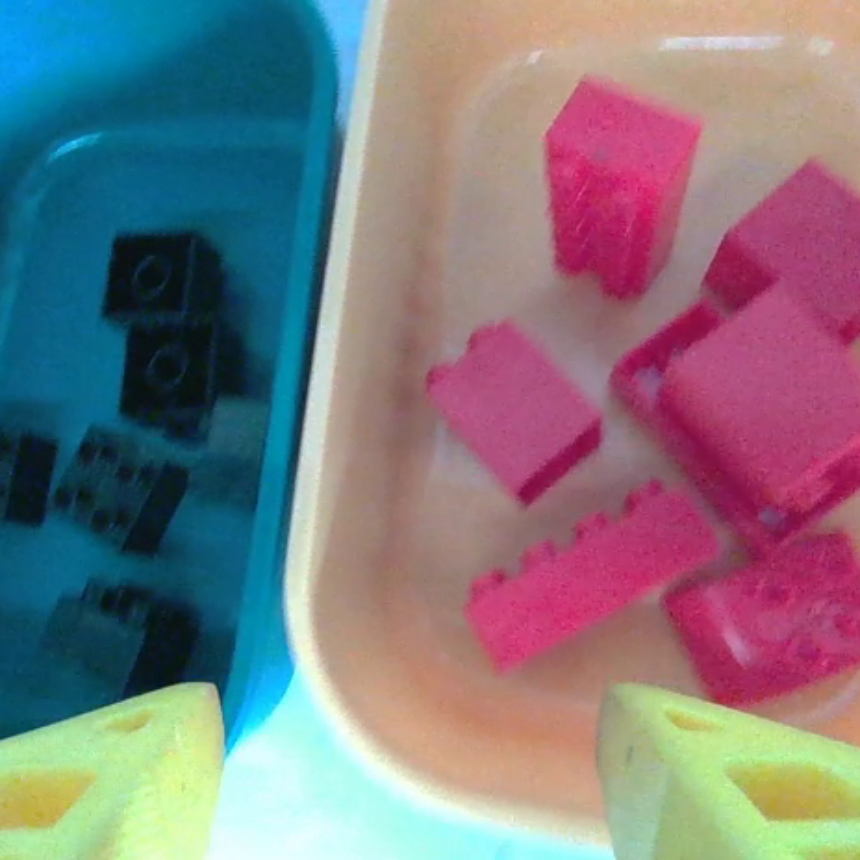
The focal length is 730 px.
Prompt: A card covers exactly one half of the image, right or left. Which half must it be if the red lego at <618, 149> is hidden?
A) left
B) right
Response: B

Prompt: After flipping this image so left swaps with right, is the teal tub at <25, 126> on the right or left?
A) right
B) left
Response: A

